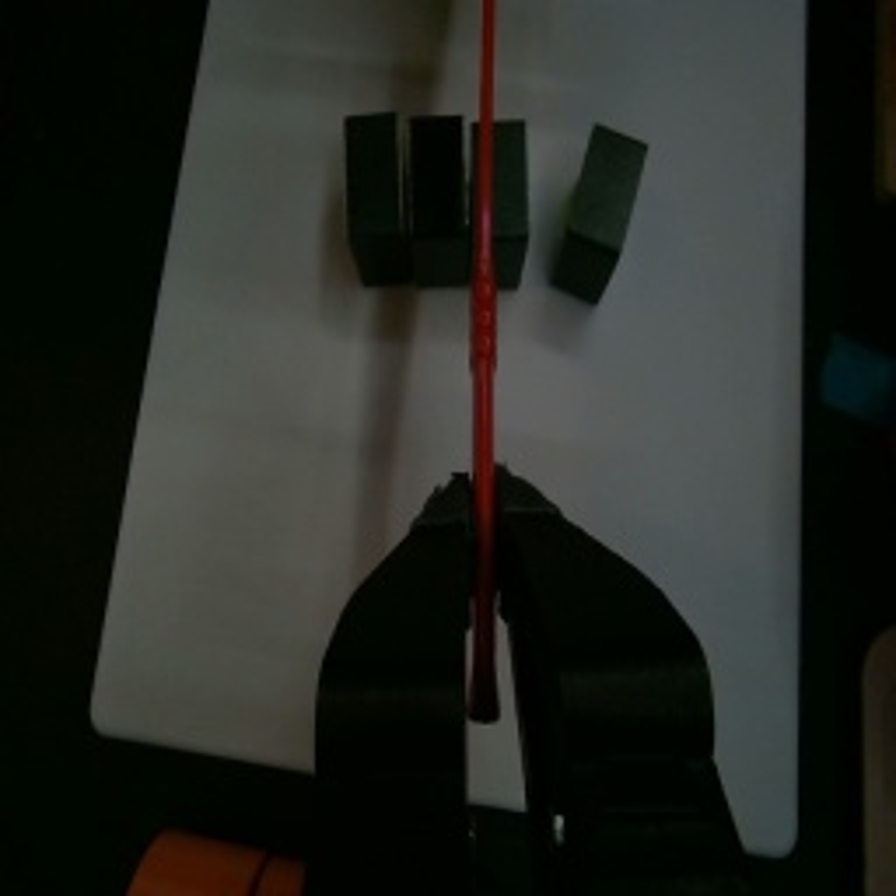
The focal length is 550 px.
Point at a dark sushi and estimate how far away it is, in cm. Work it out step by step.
Location: (428, 194)
Edge pixels: (411, 201), (463, 201)
Size in the image = 463 - 411 = 52 px
True size ≈ 1.8 cm
Distance = focal length * true size / size in the image = 550 * 1.8 / 52 = 19.0 cm
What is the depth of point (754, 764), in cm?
19.3
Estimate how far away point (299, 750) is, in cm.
19.5
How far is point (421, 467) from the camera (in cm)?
21.1
